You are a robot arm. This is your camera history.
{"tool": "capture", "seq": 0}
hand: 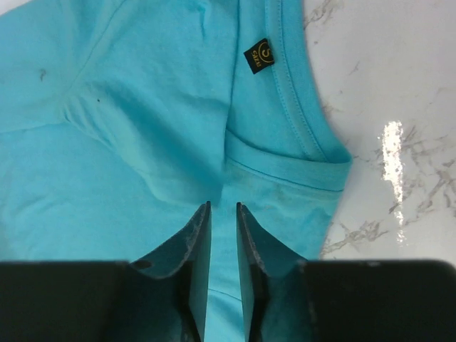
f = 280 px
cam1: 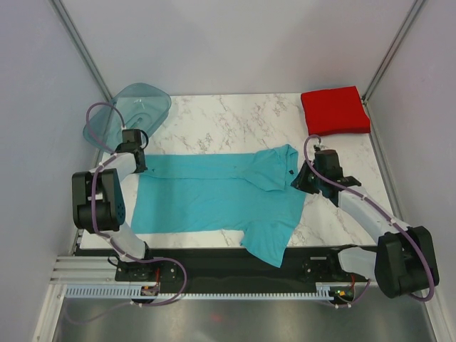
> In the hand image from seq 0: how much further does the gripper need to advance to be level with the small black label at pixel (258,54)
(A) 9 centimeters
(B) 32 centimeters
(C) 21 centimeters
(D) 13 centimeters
(A) 9 centimeters
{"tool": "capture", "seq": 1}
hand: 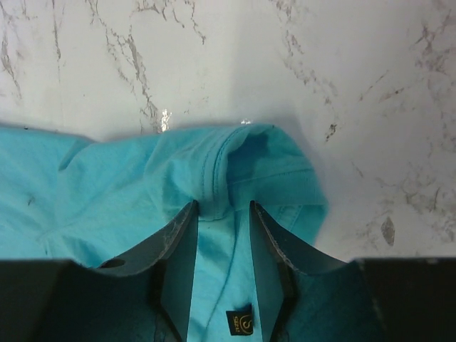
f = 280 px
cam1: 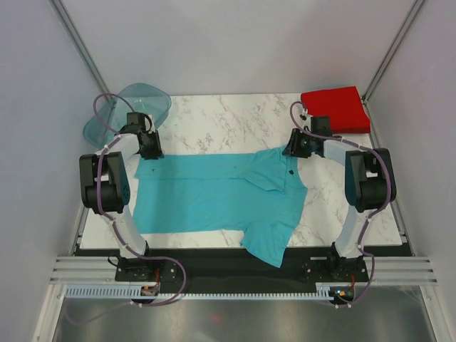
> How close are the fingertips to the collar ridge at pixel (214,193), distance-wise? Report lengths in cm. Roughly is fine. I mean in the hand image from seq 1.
1 centimeter
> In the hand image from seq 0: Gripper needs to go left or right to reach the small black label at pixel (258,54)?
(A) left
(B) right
(B) right
